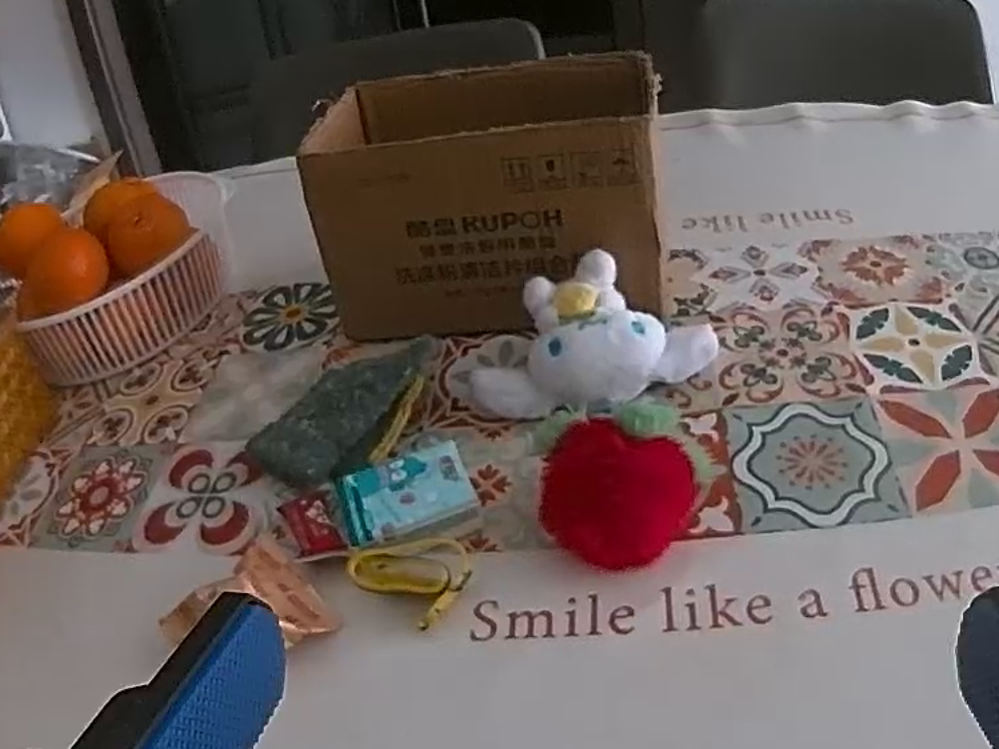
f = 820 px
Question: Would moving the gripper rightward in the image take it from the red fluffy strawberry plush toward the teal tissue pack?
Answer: no

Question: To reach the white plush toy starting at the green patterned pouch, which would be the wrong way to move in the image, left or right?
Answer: left

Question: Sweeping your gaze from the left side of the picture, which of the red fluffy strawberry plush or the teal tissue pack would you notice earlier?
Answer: the teal tissue pack

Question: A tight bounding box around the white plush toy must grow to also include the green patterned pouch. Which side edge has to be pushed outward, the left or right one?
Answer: left

